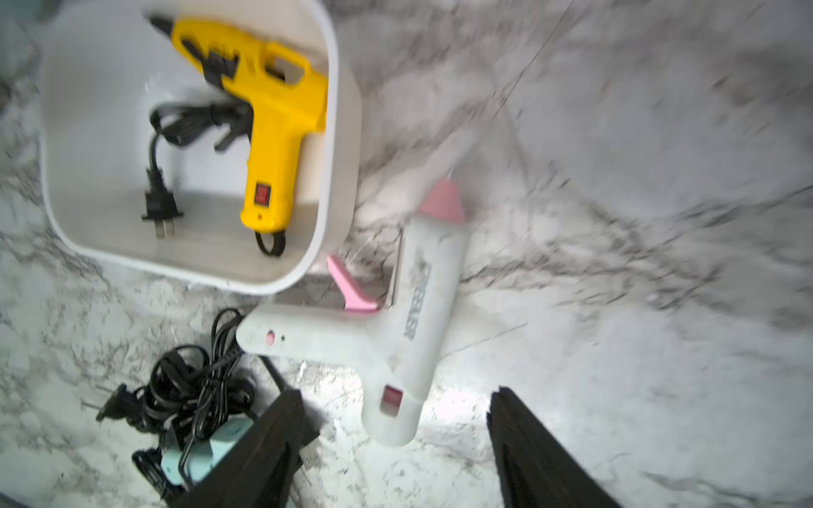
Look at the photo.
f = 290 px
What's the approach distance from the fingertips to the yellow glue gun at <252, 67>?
About 0.149 metres.
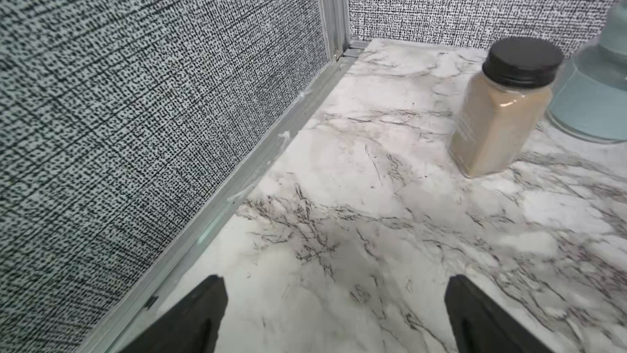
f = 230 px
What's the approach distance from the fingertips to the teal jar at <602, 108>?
About 0.134 metres.
